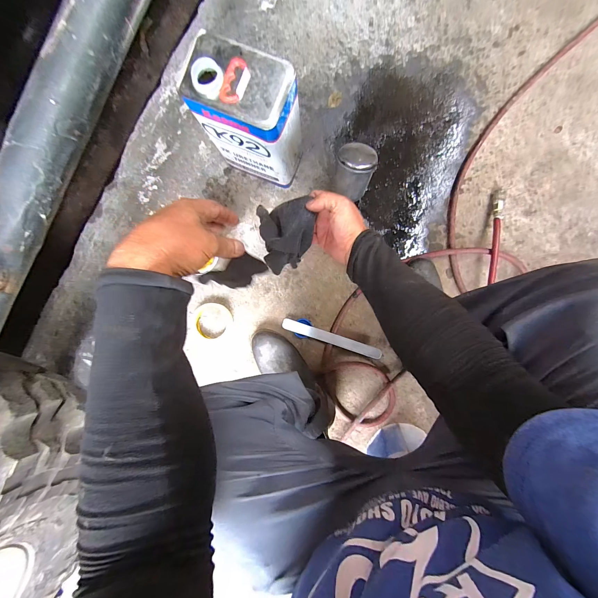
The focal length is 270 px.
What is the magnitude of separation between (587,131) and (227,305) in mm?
854

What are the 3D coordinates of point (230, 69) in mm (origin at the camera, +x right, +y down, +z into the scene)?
(-102, -343, 409)

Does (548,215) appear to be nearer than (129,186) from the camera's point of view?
Yes

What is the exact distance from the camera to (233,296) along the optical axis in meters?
0.672

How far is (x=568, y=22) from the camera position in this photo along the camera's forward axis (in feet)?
1.811

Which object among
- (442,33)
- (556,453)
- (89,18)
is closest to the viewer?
(556,453)

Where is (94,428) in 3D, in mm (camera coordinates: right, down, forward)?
(-140, 89, 188)

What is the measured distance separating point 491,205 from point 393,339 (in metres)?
0.479

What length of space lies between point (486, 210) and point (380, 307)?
45.2 centimetres

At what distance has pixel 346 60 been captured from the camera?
611 millimetres

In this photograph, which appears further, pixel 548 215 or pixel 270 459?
pixel 548 215

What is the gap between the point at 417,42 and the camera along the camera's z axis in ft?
1.947

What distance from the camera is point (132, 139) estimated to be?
0.665 meters

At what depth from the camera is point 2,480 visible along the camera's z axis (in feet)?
1.083

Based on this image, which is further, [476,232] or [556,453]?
[476,232]

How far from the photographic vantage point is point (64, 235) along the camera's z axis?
2.580 feet

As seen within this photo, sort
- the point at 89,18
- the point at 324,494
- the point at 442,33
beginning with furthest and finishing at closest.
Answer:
the point at 442,33
the point at 324,494
the point at 89,18

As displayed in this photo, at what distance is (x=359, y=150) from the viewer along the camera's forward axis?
0.520 m

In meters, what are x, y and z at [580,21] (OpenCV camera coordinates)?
(0.561, -0.554, 0.547)

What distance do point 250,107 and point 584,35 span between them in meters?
0.701

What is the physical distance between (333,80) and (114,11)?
1.671 feet

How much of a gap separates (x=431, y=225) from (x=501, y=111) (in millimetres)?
267

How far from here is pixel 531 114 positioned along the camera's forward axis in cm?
57.6
